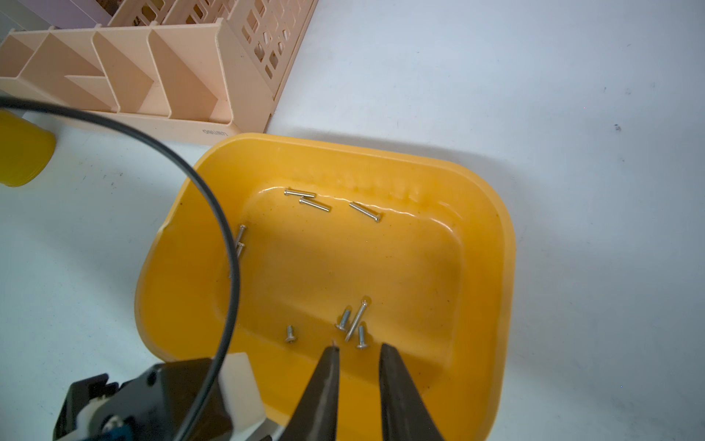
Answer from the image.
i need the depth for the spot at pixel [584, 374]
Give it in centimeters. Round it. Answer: 17 centimeters from the camera.
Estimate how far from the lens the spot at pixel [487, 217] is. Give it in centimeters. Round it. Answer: It's 16 centimeters away.
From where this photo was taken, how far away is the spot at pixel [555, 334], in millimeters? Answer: Roughly 176 millimeters.
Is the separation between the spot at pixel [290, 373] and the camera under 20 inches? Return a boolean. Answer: true
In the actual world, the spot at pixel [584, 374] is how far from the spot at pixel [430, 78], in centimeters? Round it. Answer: Straight line: 27 centimeters.
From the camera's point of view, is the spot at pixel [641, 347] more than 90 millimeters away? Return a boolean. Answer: true
